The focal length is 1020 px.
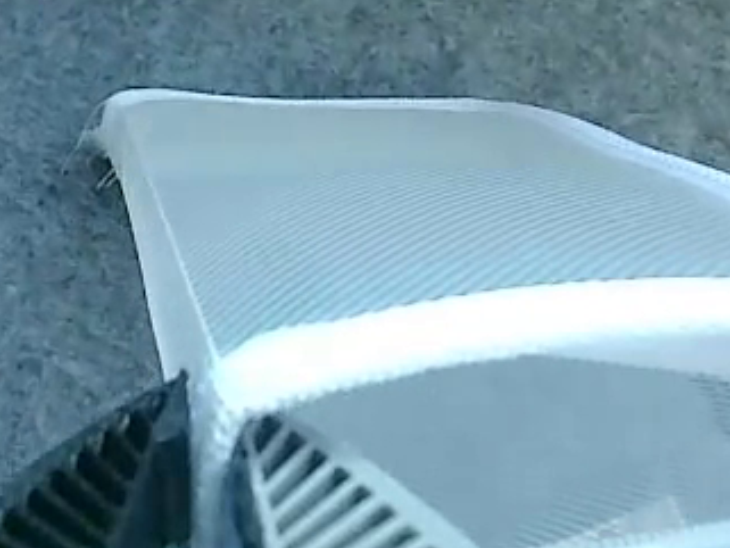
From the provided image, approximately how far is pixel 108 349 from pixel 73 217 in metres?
0.04

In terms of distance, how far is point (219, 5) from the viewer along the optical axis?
0.33 meters

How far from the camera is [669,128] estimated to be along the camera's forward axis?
35.7 cm

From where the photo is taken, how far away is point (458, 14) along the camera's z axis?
1.141ft

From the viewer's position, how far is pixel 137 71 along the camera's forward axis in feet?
1.04

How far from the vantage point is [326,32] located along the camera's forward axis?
1.098 feet

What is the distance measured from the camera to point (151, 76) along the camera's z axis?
317mm

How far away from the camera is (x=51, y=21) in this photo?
31.2 centimetres

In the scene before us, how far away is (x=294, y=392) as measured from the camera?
121 millimetres

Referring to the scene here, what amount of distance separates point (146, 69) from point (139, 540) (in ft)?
0.76

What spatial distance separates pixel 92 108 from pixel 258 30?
6.0cm

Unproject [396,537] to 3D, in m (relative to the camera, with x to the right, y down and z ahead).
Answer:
(0.003, 0.026, 0.102)

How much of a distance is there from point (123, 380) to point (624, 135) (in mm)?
182

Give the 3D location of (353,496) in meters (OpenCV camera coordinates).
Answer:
(-0.001, 0.023, 0.109)

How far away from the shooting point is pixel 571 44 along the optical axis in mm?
356

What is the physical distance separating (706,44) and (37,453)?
0.26m

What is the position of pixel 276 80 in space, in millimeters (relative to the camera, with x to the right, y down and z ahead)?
(-28, -62, 327)
